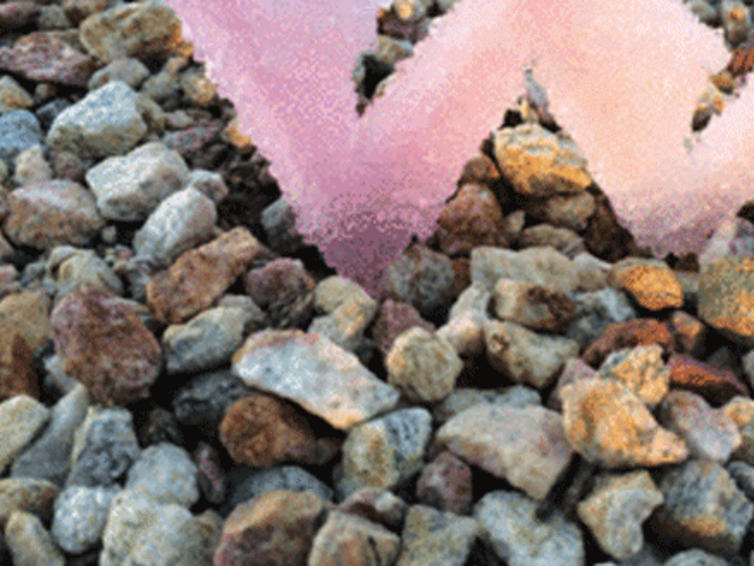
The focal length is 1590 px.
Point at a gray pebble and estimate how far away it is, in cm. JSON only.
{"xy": [100, 123], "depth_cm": 21.9}
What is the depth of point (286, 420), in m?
0.174
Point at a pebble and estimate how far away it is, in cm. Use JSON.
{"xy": [314, 375], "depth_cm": 17.6}
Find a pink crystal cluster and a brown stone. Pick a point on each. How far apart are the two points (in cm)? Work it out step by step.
Pink crystal cluster: pixel (489, 40), depth ≈ 19.1 cm
Brown stone: pixel (202, 276), depth ≈ 19.1 cm
Offset across the image ≈ 4.5 cm
Depth offset = 19.1 - 19.1 = 0.0 cm
Total distance = sqrt(offset across the image^2 + depth offset^2) = sqrt(4.5^2 + 0.0^2) = 4.5 cm
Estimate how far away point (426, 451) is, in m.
0.174
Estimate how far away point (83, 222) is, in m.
0.203
